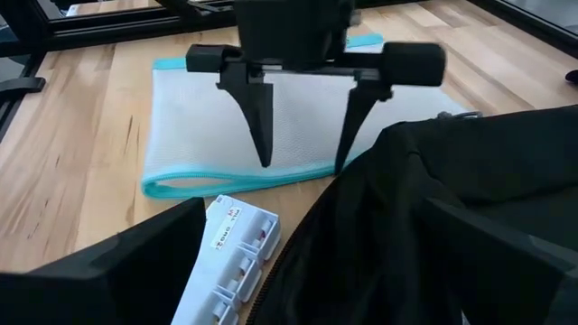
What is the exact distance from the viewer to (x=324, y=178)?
0.884 ft

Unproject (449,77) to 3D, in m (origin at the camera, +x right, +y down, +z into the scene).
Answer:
(0.209, -0.112, 0.373)

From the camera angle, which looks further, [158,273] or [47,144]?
[47,144]

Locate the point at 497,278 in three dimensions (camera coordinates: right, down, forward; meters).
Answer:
(0.053, 0.029, 0.073)

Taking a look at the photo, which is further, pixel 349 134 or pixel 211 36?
pixel 211 36

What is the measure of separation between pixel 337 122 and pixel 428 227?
22.7cm

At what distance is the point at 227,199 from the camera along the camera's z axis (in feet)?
0.724

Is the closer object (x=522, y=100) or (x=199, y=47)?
(x=199, y=47)

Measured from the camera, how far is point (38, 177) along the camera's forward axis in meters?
0.273

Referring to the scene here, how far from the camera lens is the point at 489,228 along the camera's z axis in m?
0.078

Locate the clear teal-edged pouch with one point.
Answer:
(229, 135)

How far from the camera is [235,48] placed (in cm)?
21.8

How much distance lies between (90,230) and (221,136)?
142 mm

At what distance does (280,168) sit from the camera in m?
0.276

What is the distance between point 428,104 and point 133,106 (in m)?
0.346

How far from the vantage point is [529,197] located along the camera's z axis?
8.69 inches

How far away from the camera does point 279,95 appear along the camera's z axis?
351 millimetres

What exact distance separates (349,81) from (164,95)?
0.757 feet
